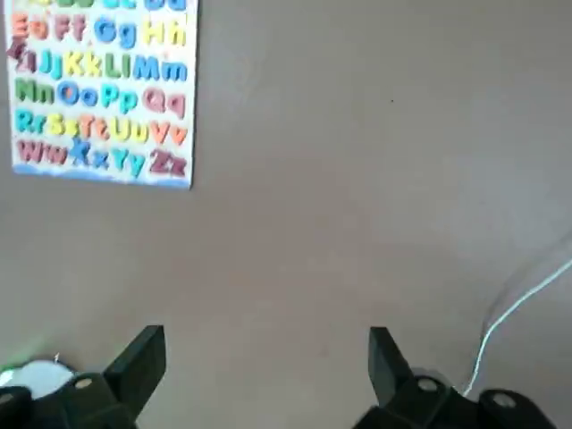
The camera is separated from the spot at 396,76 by eighteen inches.
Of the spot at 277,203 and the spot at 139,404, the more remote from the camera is the spot at 277,203.
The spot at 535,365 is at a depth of twenty inches.
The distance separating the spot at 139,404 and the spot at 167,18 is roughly twenty inches.
